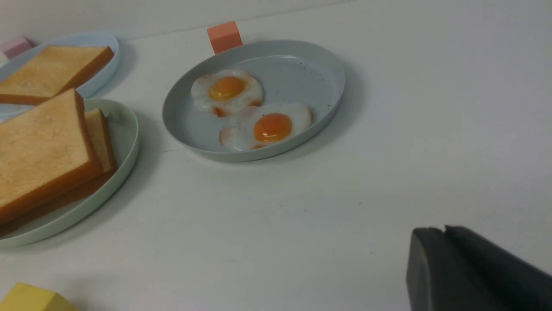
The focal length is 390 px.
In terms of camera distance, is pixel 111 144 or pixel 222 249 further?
pixel 111 144

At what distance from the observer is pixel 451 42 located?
0.42 m

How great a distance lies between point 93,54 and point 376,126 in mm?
396

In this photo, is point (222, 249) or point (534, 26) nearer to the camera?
point (222, 249)

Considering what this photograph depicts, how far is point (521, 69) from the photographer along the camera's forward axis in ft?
1.22

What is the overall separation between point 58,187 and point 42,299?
106 millimetres

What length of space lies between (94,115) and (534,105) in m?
0.42

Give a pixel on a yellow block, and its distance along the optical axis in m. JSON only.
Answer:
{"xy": [30, 298], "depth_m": 0.250}

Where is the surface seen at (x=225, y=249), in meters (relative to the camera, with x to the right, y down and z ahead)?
(-0.043, 0.064, 0.291)

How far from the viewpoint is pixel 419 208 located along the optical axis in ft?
0.93

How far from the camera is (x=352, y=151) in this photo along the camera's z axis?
336mm

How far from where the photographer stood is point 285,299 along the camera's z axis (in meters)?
0.26

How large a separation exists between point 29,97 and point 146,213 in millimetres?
275

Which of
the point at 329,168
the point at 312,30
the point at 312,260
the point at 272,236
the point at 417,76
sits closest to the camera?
the point at 312,260

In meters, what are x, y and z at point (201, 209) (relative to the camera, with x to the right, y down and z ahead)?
(-0.069, 0.038, 0.323)

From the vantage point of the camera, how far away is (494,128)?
324 mm

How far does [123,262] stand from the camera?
30.0 centimetres

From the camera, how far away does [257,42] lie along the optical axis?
45.9 cm
